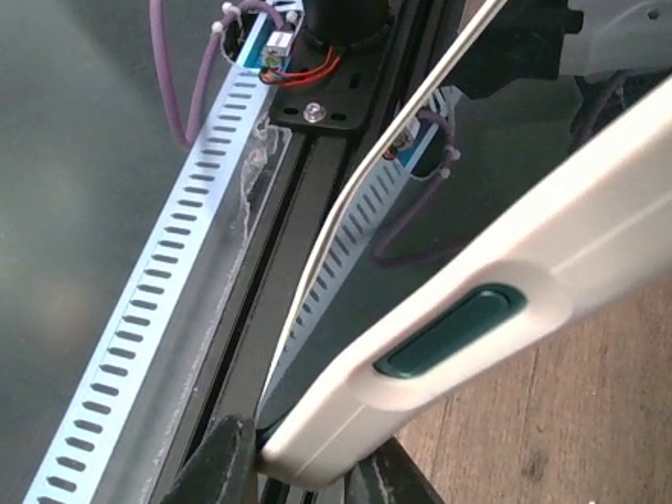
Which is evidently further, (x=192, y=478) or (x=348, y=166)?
(x=348, y=166)

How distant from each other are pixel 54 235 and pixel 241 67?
0.190 metres

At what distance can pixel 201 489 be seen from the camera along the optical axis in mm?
69

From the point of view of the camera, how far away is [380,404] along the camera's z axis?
0.228ft

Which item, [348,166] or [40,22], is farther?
[40,22]

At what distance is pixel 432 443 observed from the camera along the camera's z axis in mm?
309

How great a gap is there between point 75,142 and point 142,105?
0.059 meters

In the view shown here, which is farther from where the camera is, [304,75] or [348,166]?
[304,75]

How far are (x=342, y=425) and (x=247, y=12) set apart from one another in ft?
1.568

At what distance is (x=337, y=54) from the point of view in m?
0.435

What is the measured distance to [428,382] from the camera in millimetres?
66

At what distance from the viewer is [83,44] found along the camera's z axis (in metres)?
0.501

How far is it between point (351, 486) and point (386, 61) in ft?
1.284

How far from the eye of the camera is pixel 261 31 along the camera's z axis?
0.480m

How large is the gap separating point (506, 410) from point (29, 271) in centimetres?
31.2

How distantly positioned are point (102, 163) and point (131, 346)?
153 millimetres

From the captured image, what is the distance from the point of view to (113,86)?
469mm

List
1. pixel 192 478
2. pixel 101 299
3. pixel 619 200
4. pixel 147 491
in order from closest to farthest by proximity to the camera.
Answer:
pixel 619 200 → pixel 192 478 → pixel 147 491 → pixel 101 299

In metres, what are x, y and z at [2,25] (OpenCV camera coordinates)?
(-0.314, -0.214, 0.530)

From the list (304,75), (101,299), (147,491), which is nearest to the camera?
(147,491)

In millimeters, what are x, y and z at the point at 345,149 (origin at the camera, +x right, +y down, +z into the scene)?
(6, -70, 408)

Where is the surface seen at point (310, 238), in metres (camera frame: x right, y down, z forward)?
(-0.017, -0.009, 0.376)

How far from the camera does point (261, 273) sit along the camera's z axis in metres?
0.372
